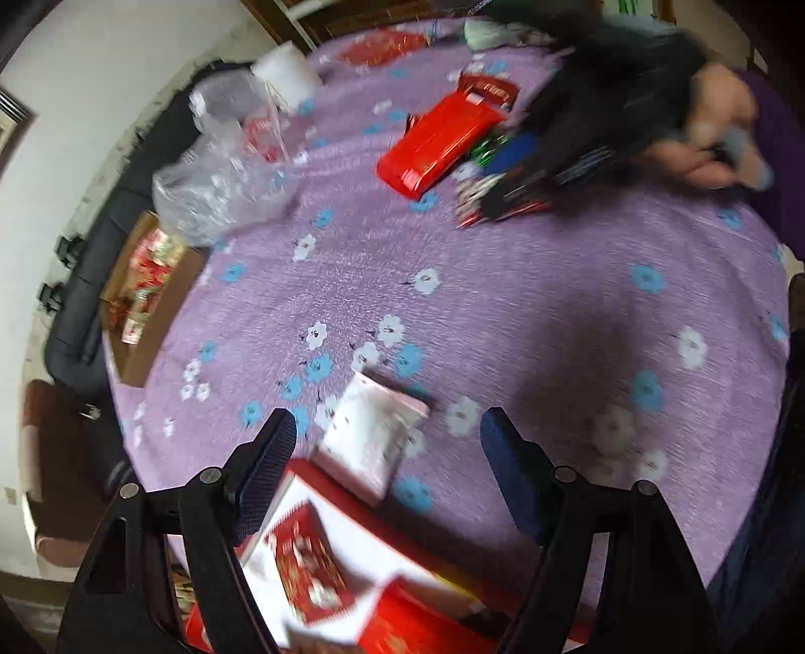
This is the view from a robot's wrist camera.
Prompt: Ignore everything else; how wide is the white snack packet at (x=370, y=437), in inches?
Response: I'd estimate 1.9 inches.

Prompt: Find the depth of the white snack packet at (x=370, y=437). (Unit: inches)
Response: 6.4 inches or so.

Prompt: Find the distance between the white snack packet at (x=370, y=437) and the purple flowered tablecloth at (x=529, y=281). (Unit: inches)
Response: 5.1 inches or so.

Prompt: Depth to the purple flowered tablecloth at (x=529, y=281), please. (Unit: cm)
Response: 17.2 centimeters from the camera.

